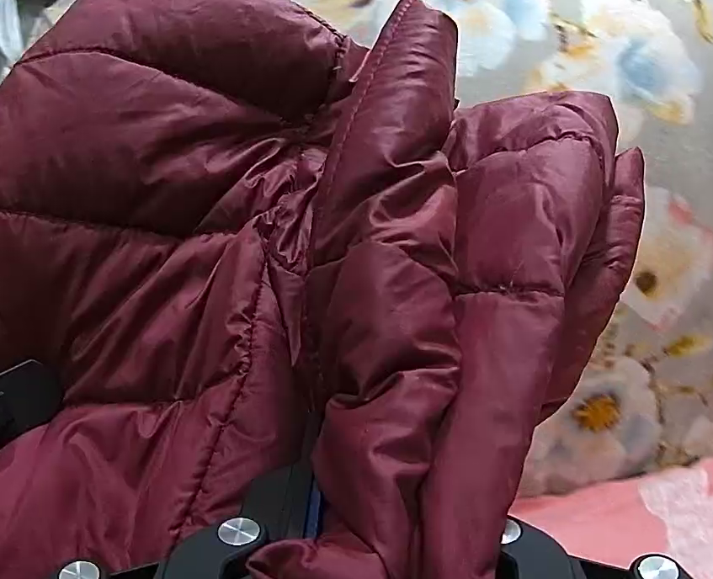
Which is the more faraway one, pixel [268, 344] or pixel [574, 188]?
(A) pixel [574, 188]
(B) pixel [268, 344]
(B) pixel [268, 344]
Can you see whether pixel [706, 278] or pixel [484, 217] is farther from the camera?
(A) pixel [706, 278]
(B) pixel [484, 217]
(A) pixel [706, 278]
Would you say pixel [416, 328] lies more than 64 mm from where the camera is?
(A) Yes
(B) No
(A) Yes
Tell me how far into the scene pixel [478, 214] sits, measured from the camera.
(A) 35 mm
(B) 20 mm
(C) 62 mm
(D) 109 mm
(D) 109 mm
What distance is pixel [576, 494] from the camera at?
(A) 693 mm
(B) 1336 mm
(A) 693 mm
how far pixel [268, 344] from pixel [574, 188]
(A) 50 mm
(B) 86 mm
(B) 86 mm
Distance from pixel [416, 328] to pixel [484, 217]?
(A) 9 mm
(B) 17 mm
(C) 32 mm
(C) 32 mm
